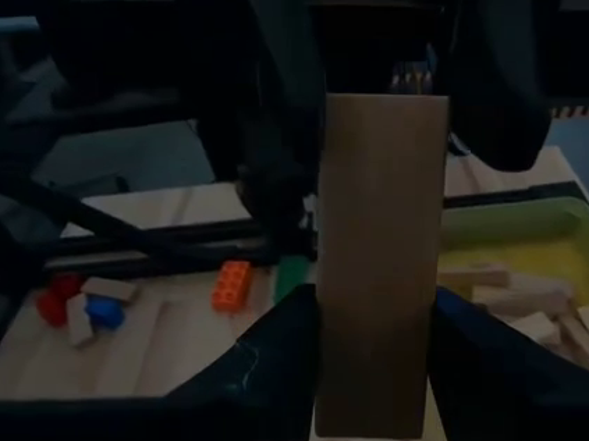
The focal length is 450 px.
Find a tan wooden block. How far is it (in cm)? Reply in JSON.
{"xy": [378, 223], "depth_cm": 9.2}
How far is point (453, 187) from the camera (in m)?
0.652
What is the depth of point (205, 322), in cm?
54.8
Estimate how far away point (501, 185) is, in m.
0.641
